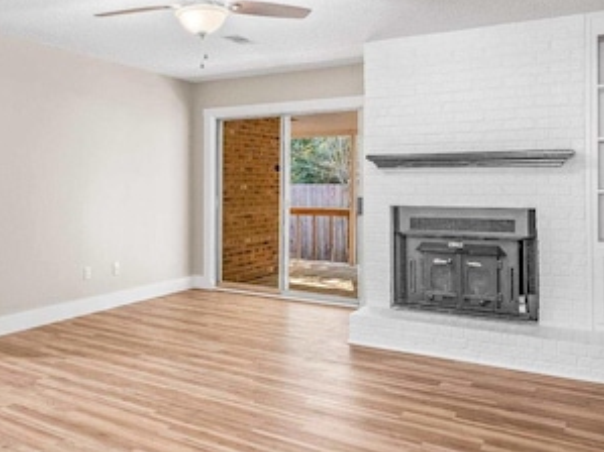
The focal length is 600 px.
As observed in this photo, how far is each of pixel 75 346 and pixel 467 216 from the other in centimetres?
332

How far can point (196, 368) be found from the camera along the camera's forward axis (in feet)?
13.8

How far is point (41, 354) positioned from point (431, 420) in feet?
8.99

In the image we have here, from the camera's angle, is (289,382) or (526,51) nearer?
(289,382)

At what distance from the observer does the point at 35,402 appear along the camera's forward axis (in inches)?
131

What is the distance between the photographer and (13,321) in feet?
15.8

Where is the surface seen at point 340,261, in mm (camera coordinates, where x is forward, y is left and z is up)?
(9847, -534, -541)

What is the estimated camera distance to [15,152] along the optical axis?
4.81 meters

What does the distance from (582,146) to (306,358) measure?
2591mm

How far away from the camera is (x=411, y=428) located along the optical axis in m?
3.39

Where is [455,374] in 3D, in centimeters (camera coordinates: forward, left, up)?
(444, -100, -100)

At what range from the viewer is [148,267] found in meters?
6.64

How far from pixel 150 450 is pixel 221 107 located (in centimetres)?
499

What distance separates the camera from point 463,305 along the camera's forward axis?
16.6ft

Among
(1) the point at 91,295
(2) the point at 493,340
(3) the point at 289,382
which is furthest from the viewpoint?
(1) the point at 91,295

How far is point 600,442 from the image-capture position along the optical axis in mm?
3406

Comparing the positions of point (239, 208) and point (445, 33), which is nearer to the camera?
point (445, 33)

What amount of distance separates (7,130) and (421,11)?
136 inches

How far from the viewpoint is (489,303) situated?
5.01 meters

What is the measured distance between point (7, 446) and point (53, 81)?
3.53 metres

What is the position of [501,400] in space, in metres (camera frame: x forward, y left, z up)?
(3.95, -1.15, -1.03)

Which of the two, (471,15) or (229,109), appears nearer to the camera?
(471,15)

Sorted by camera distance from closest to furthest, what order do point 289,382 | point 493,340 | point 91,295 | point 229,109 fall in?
1. point 289,382
2. point 493,340
3. point 91,295
4. point 229,109
